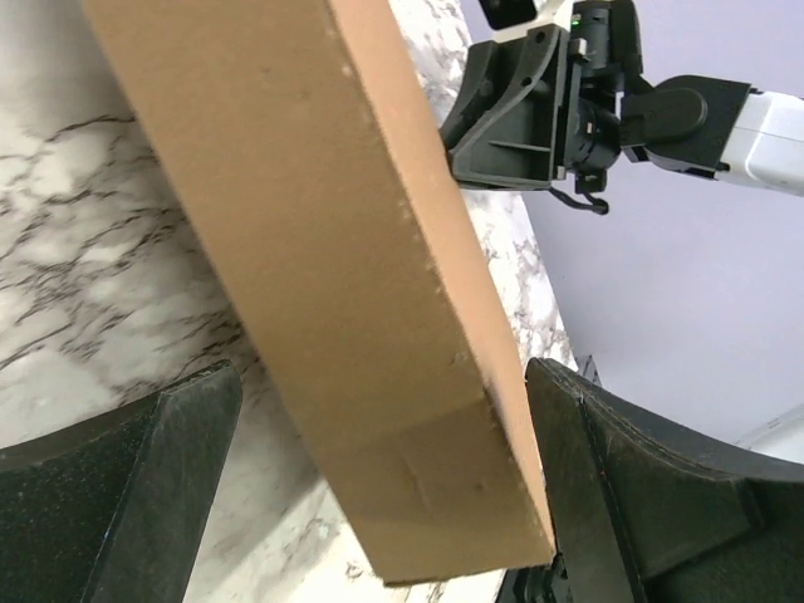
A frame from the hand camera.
In a straight line, how far is the cardboard @ (285,116) from the fingertips?
Options: 1.6 in | 10.0 in | 5.4 in | 3.0 in
3.0 in
